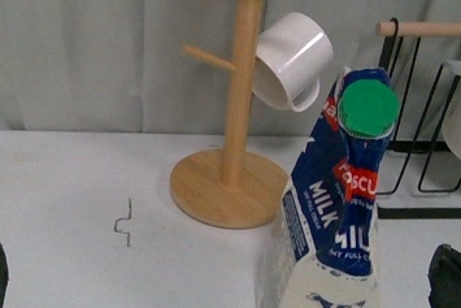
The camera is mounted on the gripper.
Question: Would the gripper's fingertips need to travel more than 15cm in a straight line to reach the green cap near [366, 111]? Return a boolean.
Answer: true

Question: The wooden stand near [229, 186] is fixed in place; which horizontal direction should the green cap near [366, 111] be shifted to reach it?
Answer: left

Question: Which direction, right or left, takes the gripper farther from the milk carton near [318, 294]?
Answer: left

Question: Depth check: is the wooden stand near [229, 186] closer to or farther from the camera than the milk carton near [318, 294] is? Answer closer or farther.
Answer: farther

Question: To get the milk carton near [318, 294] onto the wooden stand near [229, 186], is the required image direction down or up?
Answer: up

